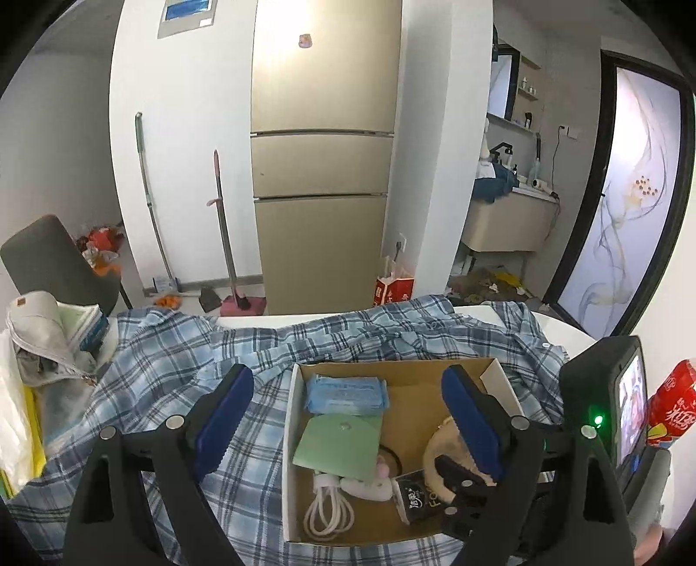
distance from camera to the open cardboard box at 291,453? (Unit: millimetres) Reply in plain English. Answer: I'd estimate 197 millimetres.
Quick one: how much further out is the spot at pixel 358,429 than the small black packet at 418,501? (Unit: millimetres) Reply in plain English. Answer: Estimated 62 millimetres.
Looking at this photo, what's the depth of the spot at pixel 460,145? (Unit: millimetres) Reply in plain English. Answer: Depth: 1010 millimetres.
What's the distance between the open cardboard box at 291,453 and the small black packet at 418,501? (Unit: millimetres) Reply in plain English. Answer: About 119 millimetres apart.
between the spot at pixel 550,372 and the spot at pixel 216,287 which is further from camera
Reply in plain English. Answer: The spot at pixel 216,287 is the more distant one.
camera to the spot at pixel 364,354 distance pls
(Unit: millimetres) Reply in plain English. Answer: The spot at pixel 364,354 sits about 332 millimetres away.
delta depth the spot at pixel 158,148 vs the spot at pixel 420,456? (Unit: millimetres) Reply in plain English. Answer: Close to 787 millimetres.
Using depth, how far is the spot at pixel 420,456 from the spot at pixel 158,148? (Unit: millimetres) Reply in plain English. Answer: Around 1653 millimetres.
